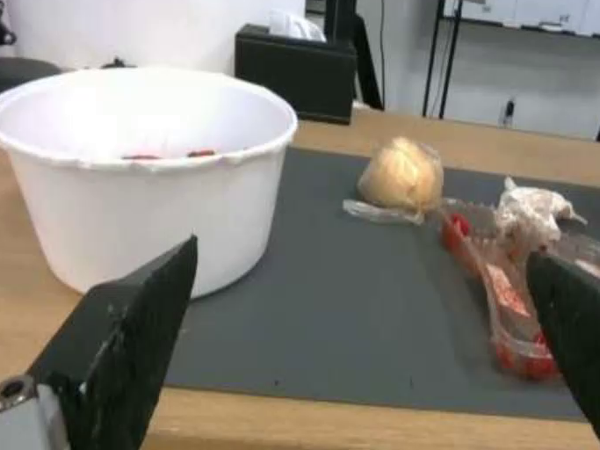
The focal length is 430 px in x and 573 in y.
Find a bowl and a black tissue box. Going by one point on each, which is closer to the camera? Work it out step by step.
Bowl: pixel (97, 142), depth ≈ 40.9 cm
Black tissue box: pixel (311, 75), depth ≈ 69.8 cm
Comparison: 40.9 < 69.8
Answer: bowl
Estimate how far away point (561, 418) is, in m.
0.286
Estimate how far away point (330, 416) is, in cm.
27.1
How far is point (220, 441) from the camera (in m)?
0.256
